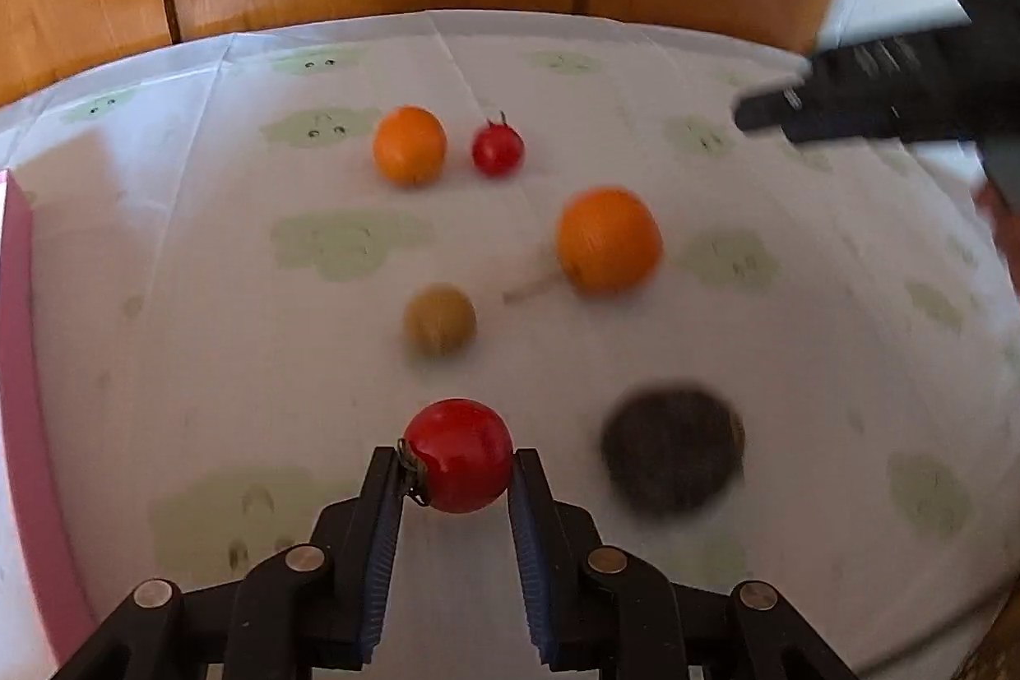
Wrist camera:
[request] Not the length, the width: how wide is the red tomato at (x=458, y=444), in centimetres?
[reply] 2.2cm
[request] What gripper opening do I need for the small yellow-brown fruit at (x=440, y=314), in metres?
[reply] 0.023m
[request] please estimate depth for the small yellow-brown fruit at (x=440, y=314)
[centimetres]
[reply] 16.2cm
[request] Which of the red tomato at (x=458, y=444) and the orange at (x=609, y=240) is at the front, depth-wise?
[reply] The red tomato
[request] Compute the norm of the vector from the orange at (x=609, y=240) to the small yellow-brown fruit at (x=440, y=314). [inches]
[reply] 2.7in
